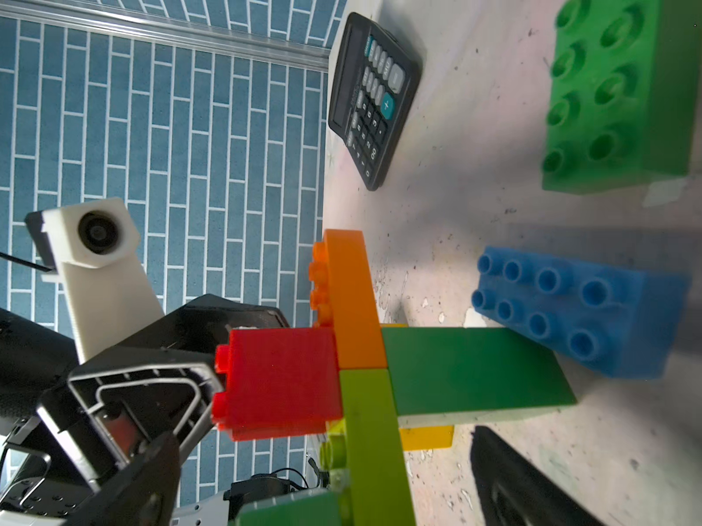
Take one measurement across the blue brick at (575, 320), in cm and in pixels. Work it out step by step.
Real span: about 3.0 cm
Edges: (570, 357), (585, 261)
Apparent span = sqrt((585 - 570)^2 + (357 - 261)^2) = 97 px
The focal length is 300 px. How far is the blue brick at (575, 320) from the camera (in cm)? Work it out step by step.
Depth = focal length * real span / apparent span = 300 * 3.0 / 97 = 9.3 cm
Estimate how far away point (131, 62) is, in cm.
62.8
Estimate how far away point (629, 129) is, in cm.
8.8
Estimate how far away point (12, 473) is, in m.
0.246
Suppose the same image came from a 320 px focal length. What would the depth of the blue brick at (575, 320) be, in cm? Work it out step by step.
Depth = focal length * real span / apparent span = 320 * 3.0 / 97 = 9.9 cm
